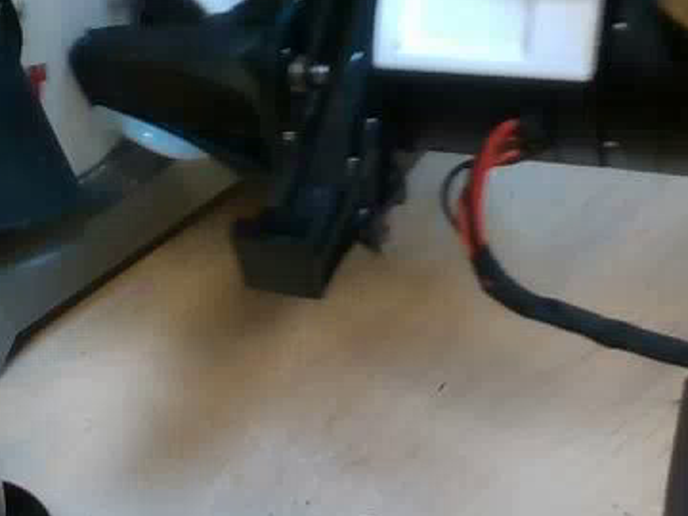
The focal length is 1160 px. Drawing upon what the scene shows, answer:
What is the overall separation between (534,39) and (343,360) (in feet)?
0.575

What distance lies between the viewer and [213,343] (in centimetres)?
40.0

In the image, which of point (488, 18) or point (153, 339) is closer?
point (488, 18)

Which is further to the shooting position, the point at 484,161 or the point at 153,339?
the point at 153,339

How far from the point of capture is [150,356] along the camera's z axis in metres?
0.393

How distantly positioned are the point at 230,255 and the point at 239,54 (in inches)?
6.18

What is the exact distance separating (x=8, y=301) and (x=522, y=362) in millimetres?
179

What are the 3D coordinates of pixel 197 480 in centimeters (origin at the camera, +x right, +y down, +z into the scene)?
(-4.7, 7.1, 37.0)

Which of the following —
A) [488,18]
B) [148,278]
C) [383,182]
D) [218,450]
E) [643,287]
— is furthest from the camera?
[643,287]

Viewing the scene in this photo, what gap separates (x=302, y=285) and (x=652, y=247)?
233 millimetres

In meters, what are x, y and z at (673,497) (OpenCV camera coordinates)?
(0.034, 0.025, 0.122)

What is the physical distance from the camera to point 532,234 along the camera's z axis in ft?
1.478

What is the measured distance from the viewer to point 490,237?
0.446 metres

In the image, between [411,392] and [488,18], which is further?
[411,392]

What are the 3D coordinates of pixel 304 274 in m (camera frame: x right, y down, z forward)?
(-0.009, 0.004, 0.257)

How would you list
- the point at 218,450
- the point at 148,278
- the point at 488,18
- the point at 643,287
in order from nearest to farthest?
the point at 488,18 < the point at 218,450 < the point at 148,278 < the point at 643,287

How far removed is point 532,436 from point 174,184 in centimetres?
14.7

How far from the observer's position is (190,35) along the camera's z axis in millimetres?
291

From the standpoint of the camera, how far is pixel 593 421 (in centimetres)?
40.4

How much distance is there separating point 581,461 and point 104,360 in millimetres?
163

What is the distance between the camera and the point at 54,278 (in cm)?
36.4

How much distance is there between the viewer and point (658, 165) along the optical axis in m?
0.273

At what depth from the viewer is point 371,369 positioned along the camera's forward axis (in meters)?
0.404
